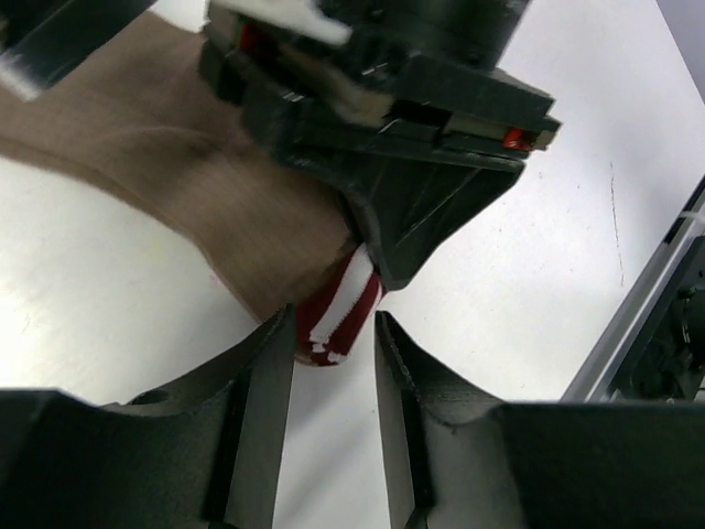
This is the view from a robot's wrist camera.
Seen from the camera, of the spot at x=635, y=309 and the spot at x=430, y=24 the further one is the spot at x=635, y=309.
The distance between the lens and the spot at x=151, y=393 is 7.7 centimeters.
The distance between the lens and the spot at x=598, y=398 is 29.1 centimeters.
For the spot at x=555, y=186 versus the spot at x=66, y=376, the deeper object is the spot at x=555, y=186.
